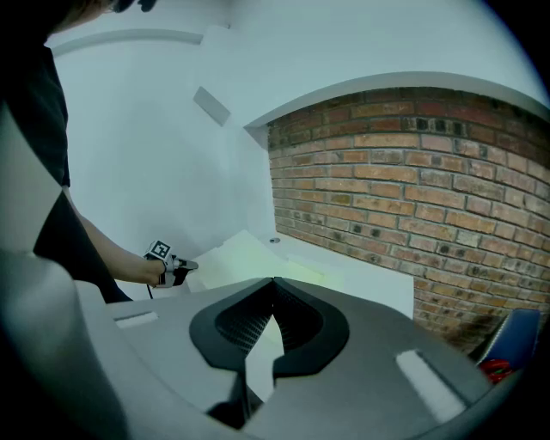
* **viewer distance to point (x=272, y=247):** 71.8 centimetres
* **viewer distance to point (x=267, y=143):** 71.7 centimetres
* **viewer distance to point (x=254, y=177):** 72.8 centimetres
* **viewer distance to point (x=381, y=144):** 34.5 centimetres
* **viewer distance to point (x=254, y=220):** 78.6 centimetres
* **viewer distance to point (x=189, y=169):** 60.8 centimetres
